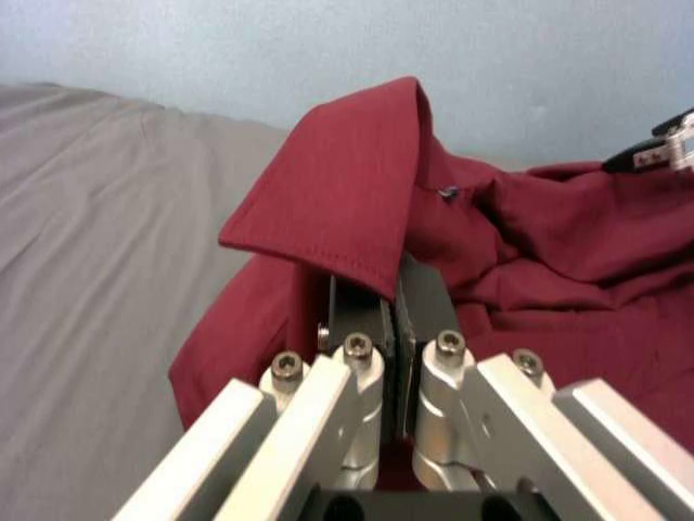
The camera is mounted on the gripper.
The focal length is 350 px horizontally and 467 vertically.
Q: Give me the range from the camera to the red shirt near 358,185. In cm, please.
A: 12 centimetres
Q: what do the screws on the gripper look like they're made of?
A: they look like they're made of metal.
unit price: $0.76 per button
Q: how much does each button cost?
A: $0.76
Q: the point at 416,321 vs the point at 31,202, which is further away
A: the point at 31,202
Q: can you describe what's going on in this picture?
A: a gripper at the bottom of the view is up against a bunched-up dark red garment, with a collar-like flap folded over its jaws. the garment lies on a wrinkled grey cloth in front of a plain pale blue-grey background. part of another black and silver device shows at the right edge, touching the fabric.
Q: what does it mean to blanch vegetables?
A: boil them briefly, then cool them in ice water
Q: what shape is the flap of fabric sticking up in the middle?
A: it's roughly triangular, with pointed corners like a shirt collar.
